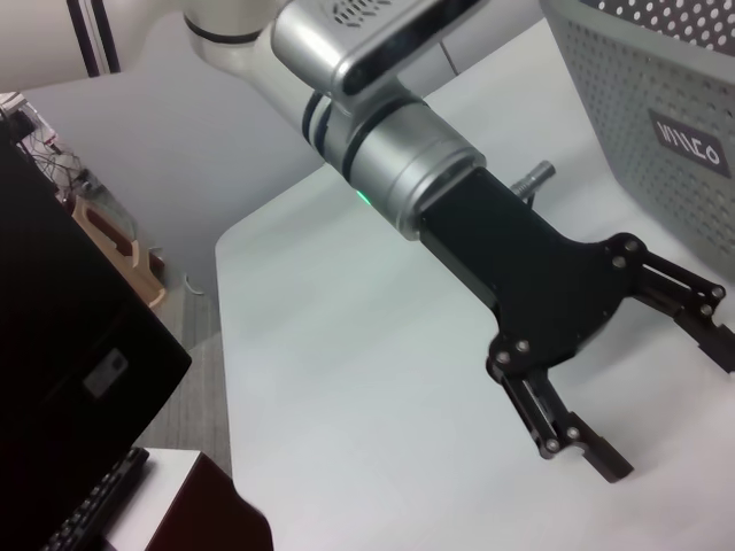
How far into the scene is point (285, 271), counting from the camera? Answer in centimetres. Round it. 65 cm
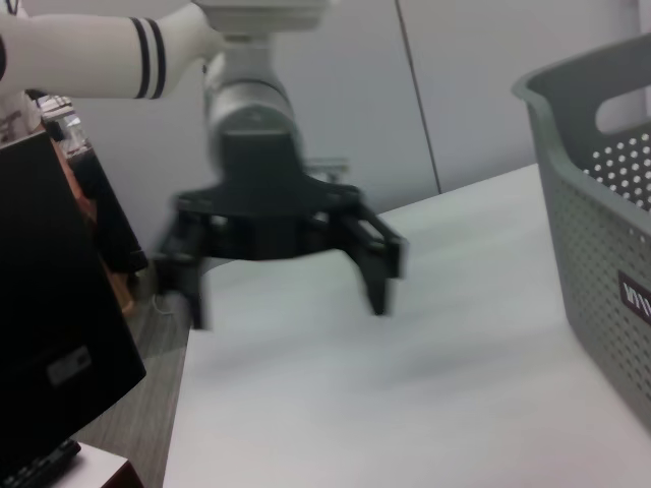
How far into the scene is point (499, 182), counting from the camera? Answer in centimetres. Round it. 76 cm
